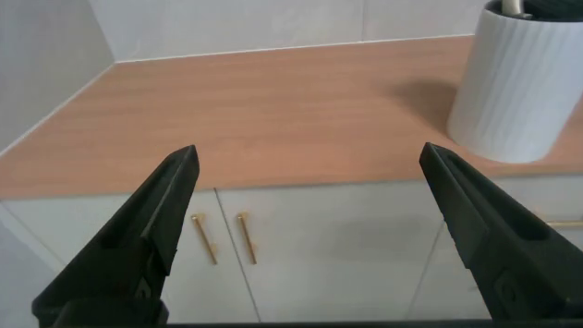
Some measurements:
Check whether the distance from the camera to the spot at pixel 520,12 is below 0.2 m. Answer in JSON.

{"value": false}

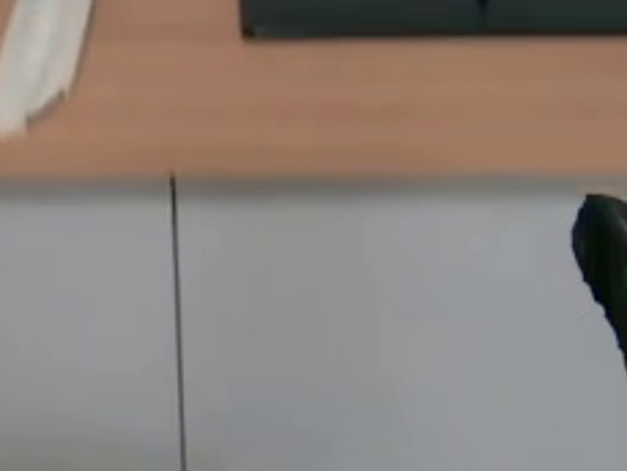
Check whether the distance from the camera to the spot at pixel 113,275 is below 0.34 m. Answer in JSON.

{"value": false}

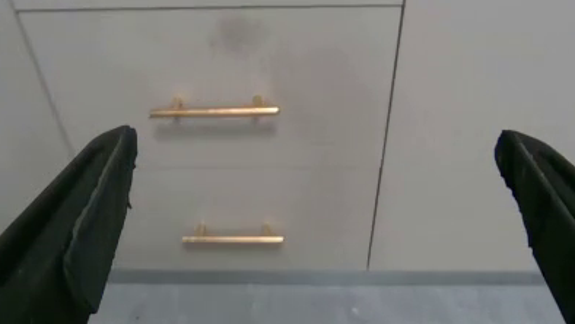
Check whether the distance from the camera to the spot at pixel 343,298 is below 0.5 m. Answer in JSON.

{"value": false}

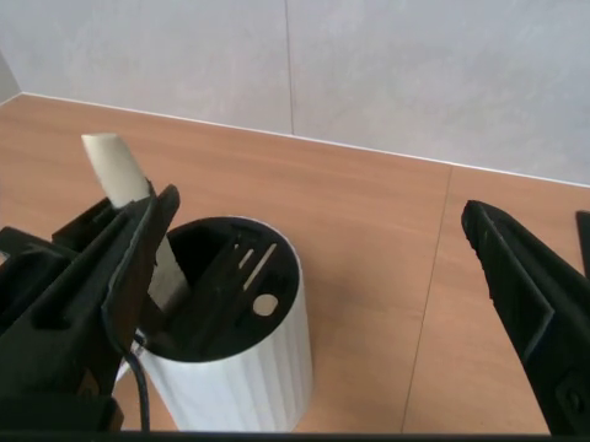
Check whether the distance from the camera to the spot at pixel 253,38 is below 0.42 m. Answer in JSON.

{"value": false}

